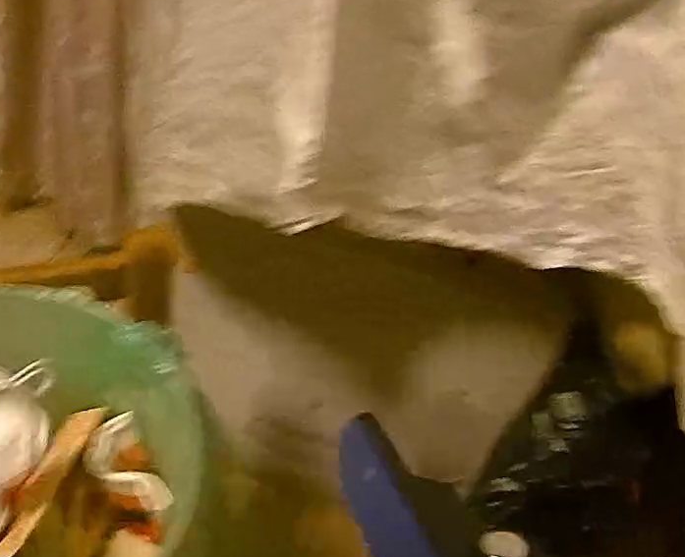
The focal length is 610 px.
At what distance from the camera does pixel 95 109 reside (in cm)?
110.8

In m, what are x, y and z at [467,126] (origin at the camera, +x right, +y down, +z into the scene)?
(0.105, -0.119, 0.470)

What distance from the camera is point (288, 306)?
2.250 feet

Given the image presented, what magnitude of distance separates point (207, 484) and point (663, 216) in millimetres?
423

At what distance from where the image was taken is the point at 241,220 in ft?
2.097

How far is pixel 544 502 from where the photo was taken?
1.999ft

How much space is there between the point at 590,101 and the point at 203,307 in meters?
0.493

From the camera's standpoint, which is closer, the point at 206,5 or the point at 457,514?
the point at 457,514

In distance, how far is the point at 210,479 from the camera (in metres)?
0.276

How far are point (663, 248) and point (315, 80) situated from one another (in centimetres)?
33.2

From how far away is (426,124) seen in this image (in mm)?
467

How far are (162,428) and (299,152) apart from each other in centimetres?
19.4

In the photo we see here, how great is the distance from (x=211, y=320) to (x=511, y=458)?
39.2 centimetres

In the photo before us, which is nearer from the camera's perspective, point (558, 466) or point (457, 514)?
point (457, 514)

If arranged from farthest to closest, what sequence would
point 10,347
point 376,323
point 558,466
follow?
point 376,323, point 558,466, point 10,347

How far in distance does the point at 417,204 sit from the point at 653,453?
1.450ft

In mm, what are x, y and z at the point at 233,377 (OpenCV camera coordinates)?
(-140, 130, 774)

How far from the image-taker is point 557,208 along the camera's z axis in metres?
0.496

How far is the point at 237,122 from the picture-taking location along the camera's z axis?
42.6 cm

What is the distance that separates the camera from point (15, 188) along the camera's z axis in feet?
4.241

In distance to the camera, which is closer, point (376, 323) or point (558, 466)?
point (558, 466)

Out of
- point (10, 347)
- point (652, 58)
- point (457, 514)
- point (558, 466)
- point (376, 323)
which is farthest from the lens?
point (376, 323)

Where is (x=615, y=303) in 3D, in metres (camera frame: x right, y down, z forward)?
(0.292, 0.026, 0.590)
